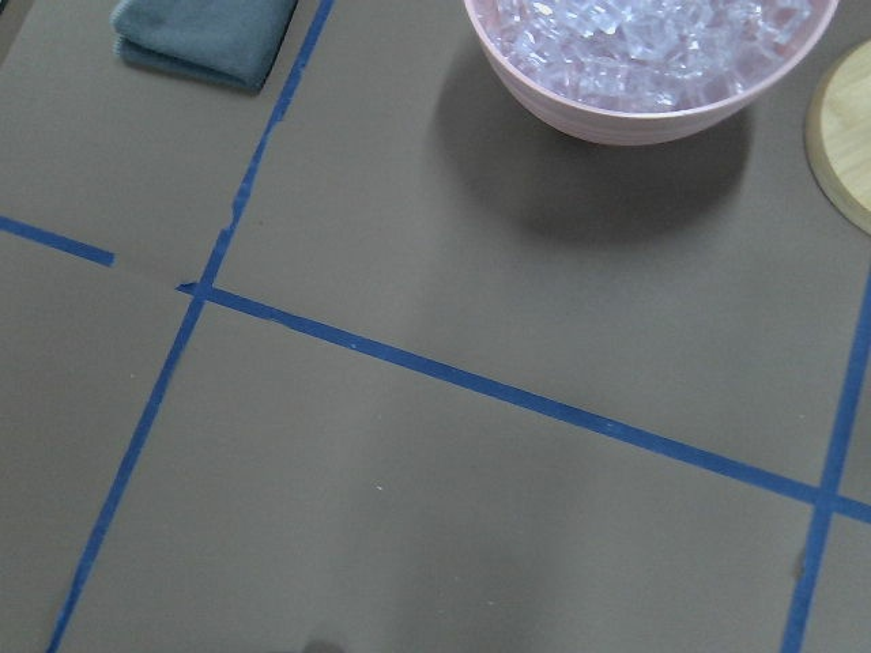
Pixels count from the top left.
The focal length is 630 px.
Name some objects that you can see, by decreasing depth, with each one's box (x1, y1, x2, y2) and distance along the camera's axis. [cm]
1. blue-gray folded cloth: [110, 0, 297, 91]; 44.3 cm
2. round wooden board: [806, 41, 871, 234]; 38.4 cm
3. pink bowl: [464, 0, 838, 146]; 34.4 cm

